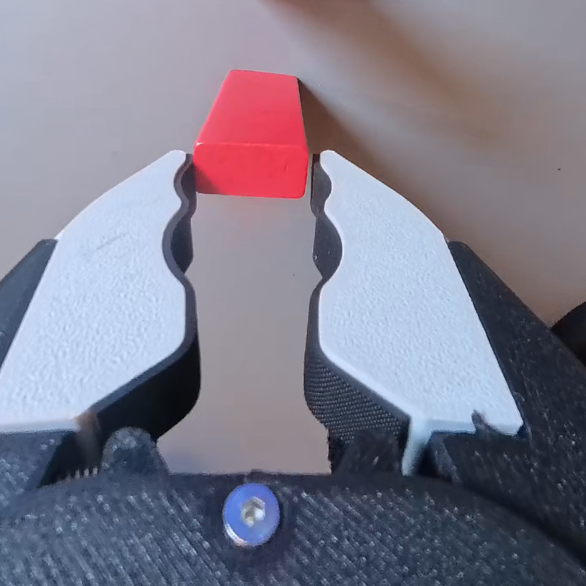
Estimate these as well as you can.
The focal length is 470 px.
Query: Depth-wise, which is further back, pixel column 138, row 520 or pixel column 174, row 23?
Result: Pixel column 174, row 23
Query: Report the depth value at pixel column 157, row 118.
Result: 0.194 m
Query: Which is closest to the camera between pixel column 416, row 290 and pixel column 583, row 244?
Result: Pixel column 416, row 290
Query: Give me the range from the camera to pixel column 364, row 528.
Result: 0.056 m
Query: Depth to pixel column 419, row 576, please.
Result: 0.054 m
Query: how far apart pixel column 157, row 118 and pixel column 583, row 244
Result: 0.209 m
